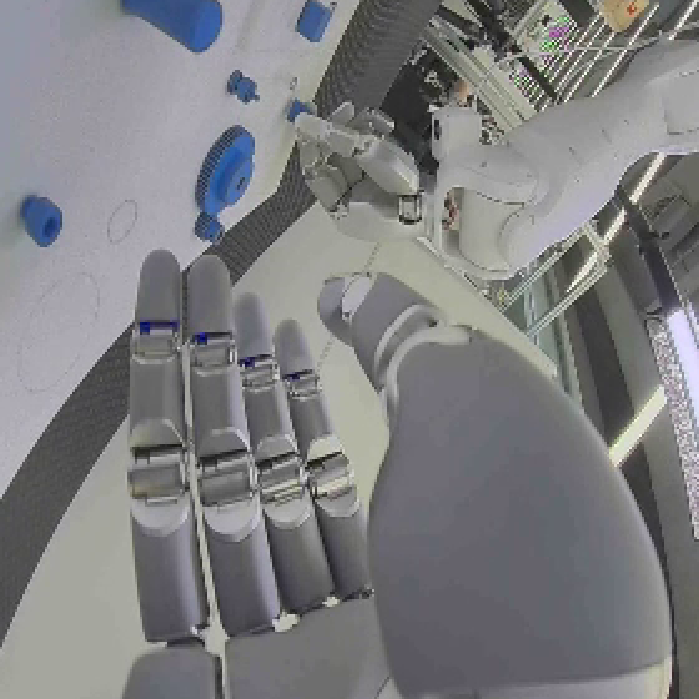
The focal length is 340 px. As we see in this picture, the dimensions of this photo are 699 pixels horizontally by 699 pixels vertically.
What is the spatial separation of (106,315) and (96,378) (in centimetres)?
6.2

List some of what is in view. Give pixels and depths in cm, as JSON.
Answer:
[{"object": "black textured worktop", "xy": [378, 36], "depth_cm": 41.0}]

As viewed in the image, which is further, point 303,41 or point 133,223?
point 303,41

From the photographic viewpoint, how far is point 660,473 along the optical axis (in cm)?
138.0

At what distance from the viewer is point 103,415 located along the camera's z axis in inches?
11.12

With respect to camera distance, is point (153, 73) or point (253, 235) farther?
point (253, 235)

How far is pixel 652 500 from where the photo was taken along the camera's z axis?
4.570ft

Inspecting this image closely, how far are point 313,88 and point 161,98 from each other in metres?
0.224

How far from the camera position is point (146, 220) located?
0.679ft

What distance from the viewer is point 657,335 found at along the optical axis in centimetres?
50.7

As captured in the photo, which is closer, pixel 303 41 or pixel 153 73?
pixel 153 73

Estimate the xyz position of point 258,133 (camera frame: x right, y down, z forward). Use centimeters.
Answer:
(-8.9, -16.4, 29.5)

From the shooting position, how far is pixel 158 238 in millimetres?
235

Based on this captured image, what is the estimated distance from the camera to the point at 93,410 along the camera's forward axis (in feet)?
0.848

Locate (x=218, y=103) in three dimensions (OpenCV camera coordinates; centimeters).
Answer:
(-9.4, -13.8, 20.8)

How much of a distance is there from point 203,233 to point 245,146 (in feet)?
0.231

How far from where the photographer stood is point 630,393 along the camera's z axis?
1.774 metres
